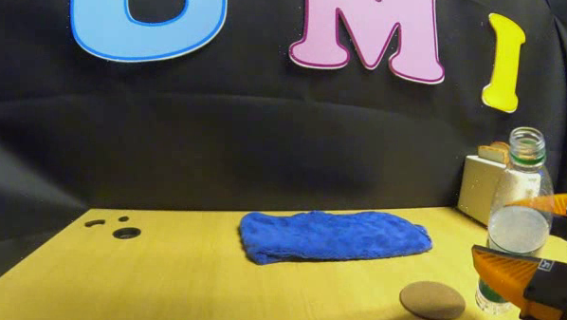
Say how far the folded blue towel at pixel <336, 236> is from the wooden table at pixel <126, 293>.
33.9 centimeters
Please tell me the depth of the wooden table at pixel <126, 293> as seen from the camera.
30.5 centimeters
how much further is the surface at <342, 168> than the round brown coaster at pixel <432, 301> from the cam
30.0 centimeters
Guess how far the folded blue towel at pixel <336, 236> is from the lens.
48.9 centimeters
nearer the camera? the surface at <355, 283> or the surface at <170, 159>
the surface at <355, 283>
